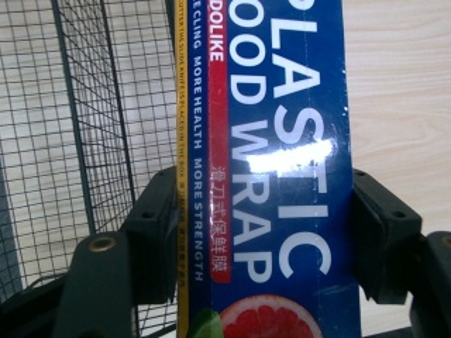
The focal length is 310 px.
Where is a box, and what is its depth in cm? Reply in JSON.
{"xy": [268, 285], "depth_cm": 7.6}
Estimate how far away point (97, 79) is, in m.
0.322
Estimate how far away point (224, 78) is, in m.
0.081
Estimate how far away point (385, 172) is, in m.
0.371
